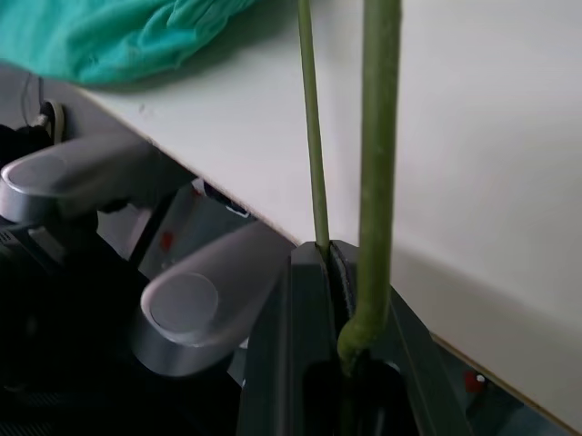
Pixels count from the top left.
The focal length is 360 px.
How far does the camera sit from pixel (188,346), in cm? 27.9 cm
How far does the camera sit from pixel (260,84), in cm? 14.5 cm
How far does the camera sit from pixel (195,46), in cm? 15.2 cm
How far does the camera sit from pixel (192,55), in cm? 16.1 cm
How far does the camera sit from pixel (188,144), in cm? 16.2 cm
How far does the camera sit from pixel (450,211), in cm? 11.1 cm
